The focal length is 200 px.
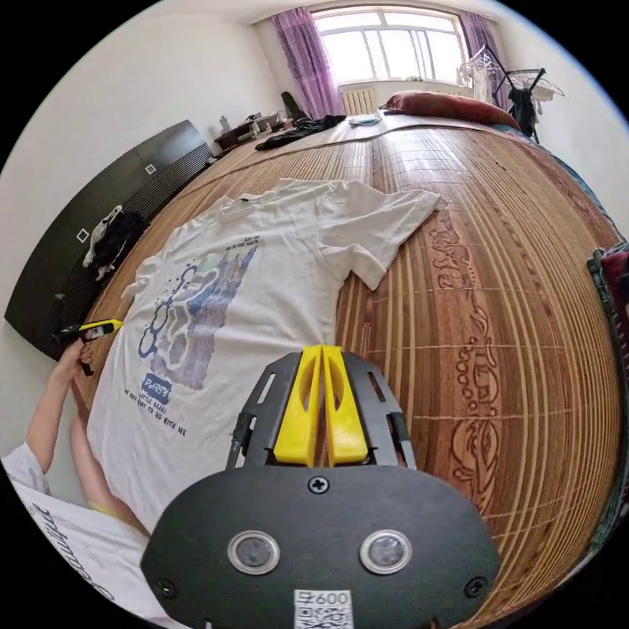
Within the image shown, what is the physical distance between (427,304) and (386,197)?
0.236m

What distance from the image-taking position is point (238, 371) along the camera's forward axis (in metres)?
0.238

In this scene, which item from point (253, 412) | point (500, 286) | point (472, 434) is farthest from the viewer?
point (500, 286)

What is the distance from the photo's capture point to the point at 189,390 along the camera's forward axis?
0.808ft

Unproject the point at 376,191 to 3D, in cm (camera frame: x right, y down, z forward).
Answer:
(11.7, -23.7, 33.6)

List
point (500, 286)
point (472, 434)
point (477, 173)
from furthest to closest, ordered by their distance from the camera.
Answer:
point (477, 173), point (500, 286), point (472, 434)

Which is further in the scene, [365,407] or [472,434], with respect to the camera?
[472,434]

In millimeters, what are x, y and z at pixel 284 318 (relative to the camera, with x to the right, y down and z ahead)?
(-39, 5, 259)

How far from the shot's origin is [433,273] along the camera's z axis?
199 millimetres

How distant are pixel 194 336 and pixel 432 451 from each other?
0.347 m

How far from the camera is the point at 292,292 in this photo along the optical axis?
27.7 cm

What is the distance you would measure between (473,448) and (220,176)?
1293 mm

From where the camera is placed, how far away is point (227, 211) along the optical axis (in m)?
0.521

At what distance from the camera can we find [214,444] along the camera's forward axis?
0.195m

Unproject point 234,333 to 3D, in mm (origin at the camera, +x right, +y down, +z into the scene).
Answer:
(-112, 26, 271)

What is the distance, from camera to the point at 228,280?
0.338m

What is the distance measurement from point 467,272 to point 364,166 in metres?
0.412

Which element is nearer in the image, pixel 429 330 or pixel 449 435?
pixel 449 435

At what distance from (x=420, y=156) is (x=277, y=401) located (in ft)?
1.884

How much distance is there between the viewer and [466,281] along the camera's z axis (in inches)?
6.98

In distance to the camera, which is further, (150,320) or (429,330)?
(150,320)

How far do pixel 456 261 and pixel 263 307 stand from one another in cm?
25.5

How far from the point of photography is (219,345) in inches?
10.60
